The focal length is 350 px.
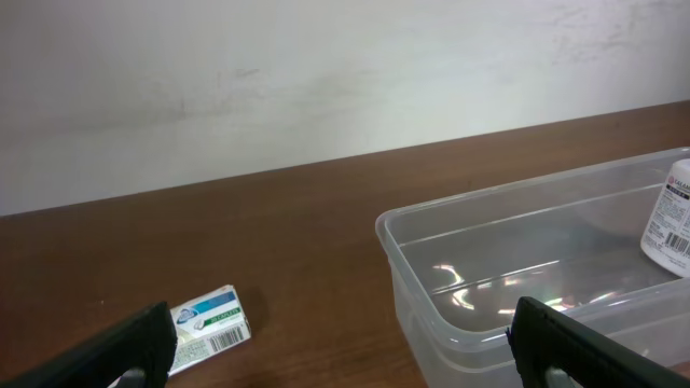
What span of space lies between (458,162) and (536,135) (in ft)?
0.604

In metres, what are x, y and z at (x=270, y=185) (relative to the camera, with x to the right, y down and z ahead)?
(-0.123, -0.015, 0.565)

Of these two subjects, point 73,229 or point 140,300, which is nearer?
point 140,300

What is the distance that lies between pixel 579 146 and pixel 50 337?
0.744m

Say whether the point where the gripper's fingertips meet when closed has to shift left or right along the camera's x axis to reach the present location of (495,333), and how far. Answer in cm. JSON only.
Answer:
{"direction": "right", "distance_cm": 8.1}

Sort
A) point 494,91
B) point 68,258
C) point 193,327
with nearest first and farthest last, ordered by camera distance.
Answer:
point 193,327, point 68,258, point 494,91

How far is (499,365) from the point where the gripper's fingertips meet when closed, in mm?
153

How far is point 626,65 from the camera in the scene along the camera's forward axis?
2.129 ft

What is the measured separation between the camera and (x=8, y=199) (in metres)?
0.559

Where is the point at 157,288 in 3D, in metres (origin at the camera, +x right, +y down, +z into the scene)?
(-0.205, 0.101, 0.377)

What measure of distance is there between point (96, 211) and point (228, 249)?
0.283 metres

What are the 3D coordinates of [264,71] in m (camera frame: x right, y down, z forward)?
(-0.127, -0.192, 0.541)

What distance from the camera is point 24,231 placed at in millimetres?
518

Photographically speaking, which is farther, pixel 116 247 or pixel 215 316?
pixel 116 247

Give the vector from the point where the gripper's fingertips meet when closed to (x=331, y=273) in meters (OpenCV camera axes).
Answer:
(-0.015, 0.049, 0.276)

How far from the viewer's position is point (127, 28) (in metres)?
0.485

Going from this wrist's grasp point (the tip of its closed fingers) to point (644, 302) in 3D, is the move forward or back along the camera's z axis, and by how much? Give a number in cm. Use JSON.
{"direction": "forward", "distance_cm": 9.9}

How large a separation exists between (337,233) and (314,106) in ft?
0.810

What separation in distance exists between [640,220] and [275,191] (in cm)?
45.3

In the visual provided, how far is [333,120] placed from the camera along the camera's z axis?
59.6 cm

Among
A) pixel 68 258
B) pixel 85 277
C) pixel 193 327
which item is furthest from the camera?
pixel 68 258

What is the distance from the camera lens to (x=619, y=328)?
0.203 metres

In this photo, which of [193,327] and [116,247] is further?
[116,247]

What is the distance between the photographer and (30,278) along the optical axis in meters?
0.416

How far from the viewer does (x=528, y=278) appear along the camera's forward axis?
33.3cm

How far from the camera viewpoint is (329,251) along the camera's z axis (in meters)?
0.403

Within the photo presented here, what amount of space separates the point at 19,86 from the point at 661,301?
73.9 centimetres
